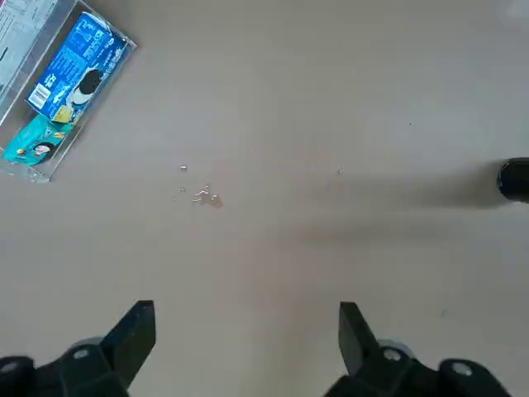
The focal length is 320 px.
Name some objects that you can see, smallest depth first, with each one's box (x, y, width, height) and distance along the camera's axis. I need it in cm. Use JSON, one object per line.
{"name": "blue cookie package", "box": [26, 12, 100, 112], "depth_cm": 52.0}
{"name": "clear plastic bin", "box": [0, 0, 137, 183], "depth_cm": 53.5}
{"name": "teal snack packet", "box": [2, 114, 72, 51], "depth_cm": 55.1}

